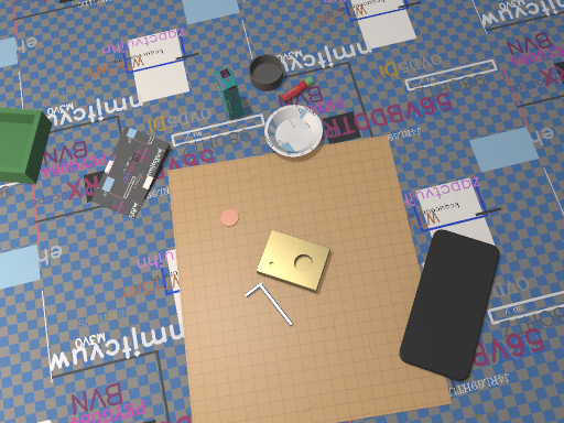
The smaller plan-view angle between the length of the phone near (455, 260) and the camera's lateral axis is 70°.
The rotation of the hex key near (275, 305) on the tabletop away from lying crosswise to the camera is 52°.
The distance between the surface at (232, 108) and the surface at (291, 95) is 7.3 centimetres.
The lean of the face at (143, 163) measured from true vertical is 79°.
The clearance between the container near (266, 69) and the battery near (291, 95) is 1.4 centimetres.
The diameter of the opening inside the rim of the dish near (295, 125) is 5.9 centimetres.
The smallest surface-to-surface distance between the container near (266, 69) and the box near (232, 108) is 2.6 centimetres.
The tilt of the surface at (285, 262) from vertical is 90°.
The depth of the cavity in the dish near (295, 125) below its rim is 1.1 centimetres.
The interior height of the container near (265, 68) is 1.6 centimetres.
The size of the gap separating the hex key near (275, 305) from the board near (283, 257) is 0.8 centimetres.
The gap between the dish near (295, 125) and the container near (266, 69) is 3.3 centimetres.
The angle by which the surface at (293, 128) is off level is 0°.
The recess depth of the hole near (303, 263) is 0.8 centimetres.
